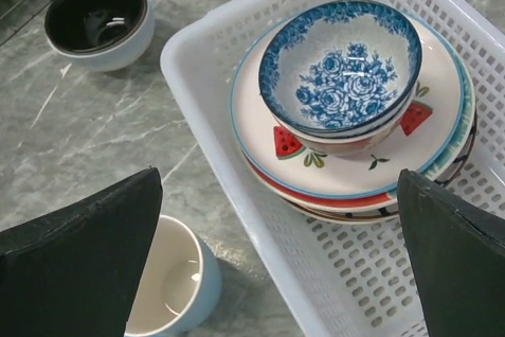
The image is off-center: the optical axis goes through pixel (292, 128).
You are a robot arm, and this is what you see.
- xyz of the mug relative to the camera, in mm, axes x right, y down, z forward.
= (-100, 139, 376)
